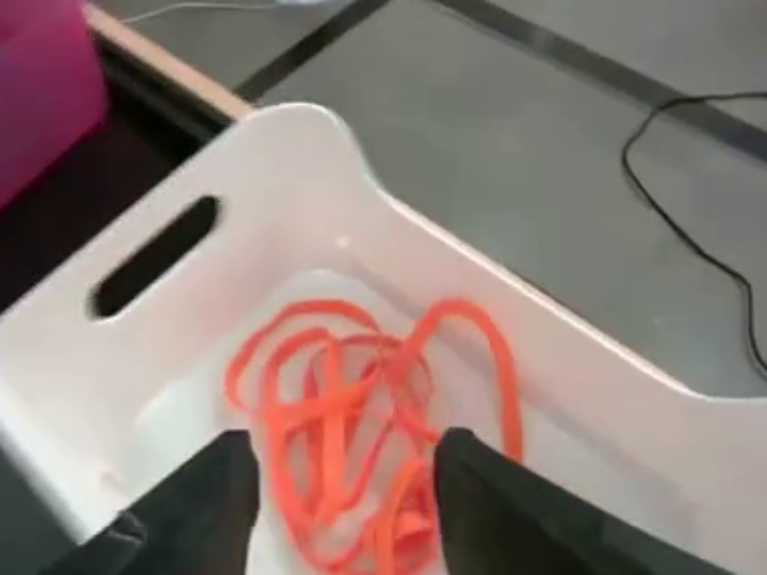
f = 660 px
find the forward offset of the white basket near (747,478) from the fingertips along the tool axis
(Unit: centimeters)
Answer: Approximately 3.9 centimeters.
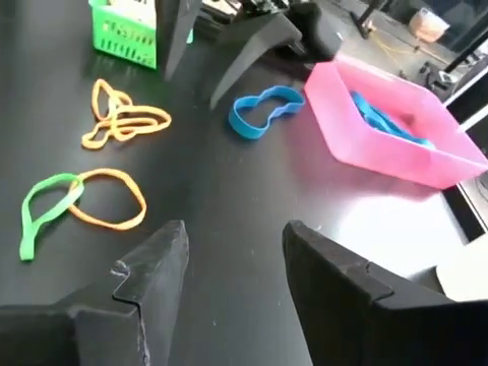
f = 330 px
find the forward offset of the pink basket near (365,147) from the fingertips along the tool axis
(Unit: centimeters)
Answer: Approximately 31.5 centimeters.
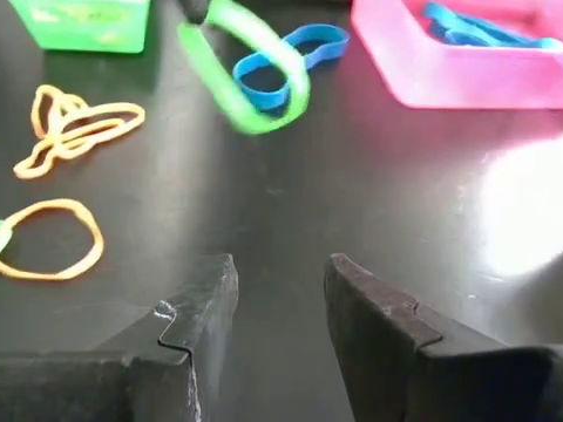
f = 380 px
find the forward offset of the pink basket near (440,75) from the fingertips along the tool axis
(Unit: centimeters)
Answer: Approximately 24.1 centimeters.
